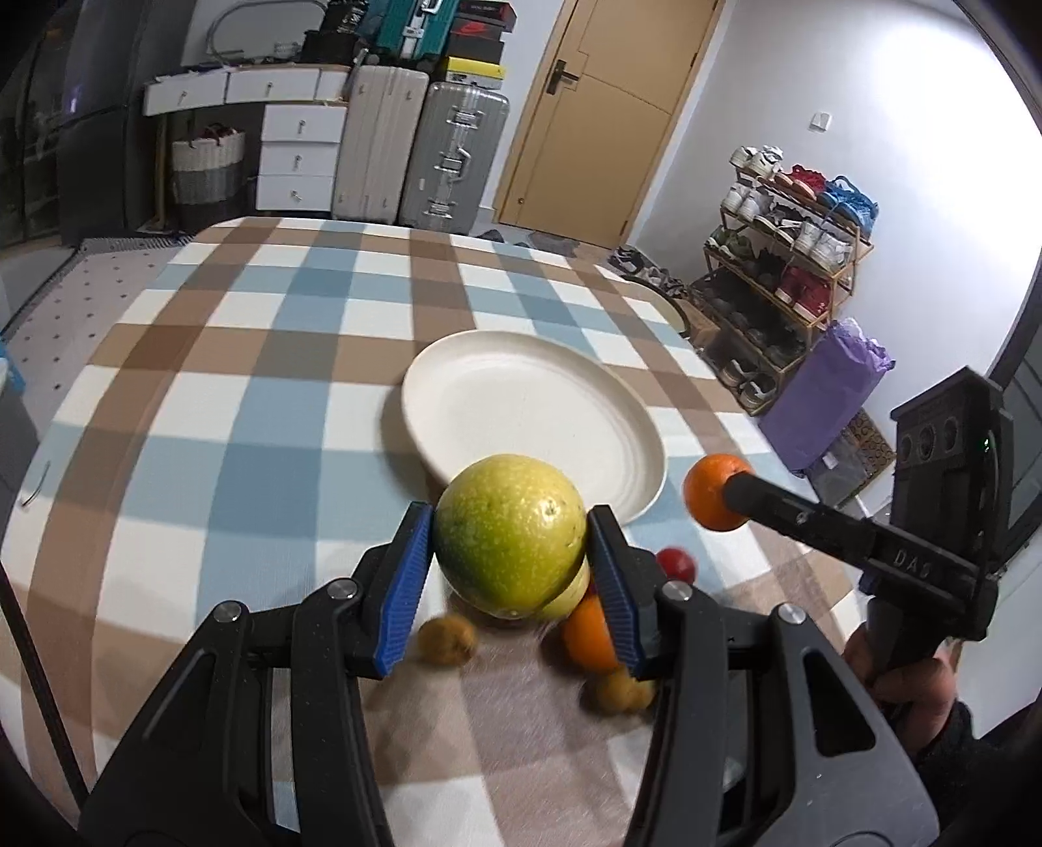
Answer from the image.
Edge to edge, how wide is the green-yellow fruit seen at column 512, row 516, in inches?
I'd say 1.8 in.
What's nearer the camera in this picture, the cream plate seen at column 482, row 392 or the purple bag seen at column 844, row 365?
Looks like the cream plate.
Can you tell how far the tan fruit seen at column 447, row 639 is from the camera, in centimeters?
17.3 cm, roughly.
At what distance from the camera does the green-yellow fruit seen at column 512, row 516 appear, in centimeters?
Around 10.2 cm.
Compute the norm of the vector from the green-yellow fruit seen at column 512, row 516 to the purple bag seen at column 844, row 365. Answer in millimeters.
Looks like 1636 mm.
